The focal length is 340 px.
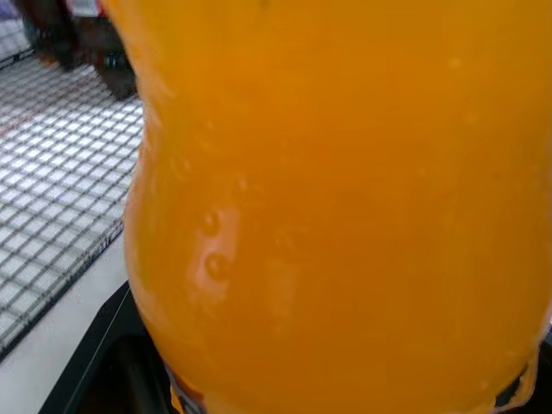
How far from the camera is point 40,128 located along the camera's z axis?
0.872ft

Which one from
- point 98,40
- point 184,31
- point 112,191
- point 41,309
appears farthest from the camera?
point 98,40

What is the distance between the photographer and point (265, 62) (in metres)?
0.060

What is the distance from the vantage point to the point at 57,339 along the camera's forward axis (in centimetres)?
14.6

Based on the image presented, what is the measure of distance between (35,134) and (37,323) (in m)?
0.171

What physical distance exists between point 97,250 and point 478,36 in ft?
0.606

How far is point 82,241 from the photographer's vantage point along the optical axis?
0.606 ft

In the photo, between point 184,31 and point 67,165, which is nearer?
point 184,31

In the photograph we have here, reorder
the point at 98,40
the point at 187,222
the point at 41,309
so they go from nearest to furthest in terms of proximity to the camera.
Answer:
1. the point at 187,222
2. the point at 41,309
3. the point at 98,40

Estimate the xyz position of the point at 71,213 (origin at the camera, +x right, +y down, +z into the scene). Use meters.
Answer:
(-0.120, 0.003, 0.200)

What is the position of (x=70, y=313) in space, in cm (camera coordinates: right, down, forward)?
(-9.3, 4.8, 15.4)

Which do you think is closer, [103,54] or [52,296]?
[52,296]

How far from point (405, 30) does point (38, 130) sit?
0.971ft

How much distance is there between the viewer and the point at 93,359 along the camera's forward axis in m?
0.060

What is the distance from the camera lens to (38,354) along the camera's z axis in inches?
5.56

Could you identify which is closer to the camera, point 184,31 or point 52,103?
point 184,31

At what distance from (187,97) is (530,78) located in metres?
0.063

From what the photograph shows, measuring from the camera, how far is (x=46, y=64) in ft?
1.098

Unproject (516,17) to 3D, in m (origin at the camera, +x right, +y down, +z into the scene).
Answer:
(0.042, -0.034, 0.059)

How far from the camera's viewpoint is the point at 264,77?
60 millimetres

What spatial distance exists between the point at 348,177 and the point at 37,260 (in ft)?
0.623

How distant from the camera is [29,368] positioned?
0.451 feet
